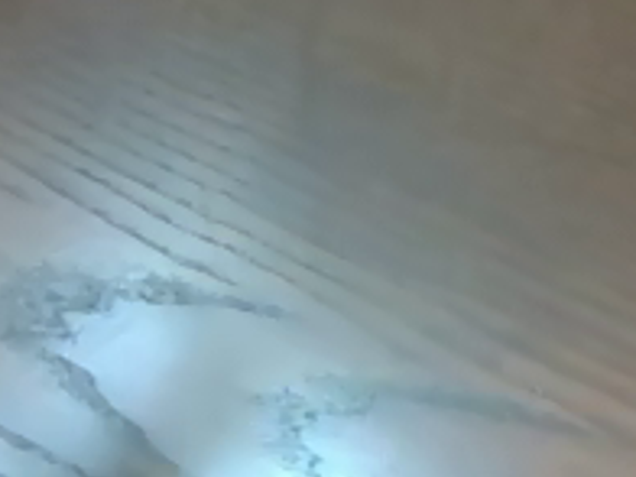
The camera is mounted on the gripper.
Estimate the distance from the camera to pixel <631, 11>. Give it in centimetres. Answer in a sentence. It's 31.9 centimetres away.
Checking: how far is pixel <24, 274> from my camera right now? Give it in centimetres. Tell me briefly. Looks like 34.6 centimetres.
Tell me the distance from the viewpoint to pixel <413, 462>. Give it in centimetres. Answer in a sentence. The depth is 35.6 centimetres.
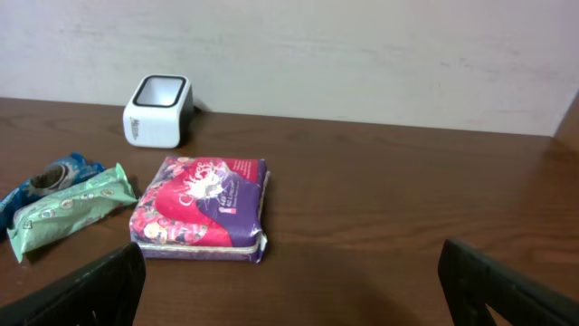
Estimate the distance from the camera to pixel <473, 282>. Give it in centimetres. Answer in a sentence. It's 8.0 centimetres away.
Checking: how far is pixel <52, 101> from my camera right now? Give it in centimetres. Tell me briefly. Looks like 60.2 centimetres.
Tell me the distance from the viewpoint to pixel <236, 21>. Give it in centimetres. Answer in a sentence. The depth is 51.8 centimetres.
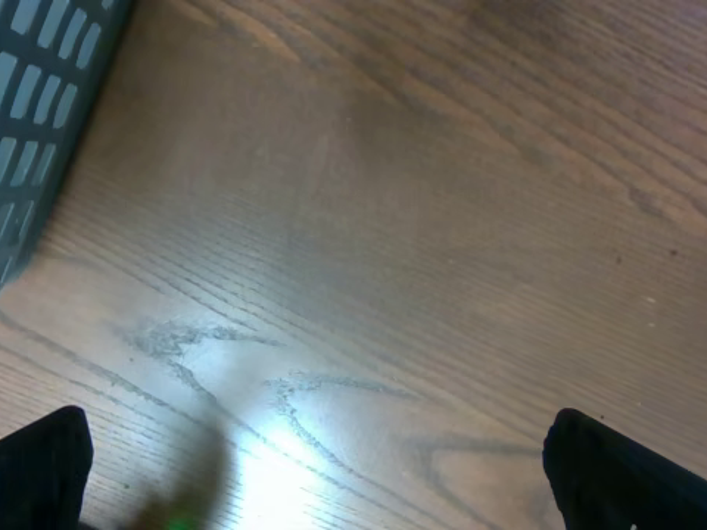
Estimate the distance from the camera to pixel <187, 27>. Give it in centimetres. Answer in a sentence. It's 30.5 centimetres away.
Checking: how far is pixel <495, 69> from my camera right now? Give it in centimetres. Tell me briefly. Looks like 32.5 centimetres.
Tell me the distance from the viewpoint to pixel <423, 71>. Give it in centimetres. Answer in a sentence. The depth is 32.1 centimetres.
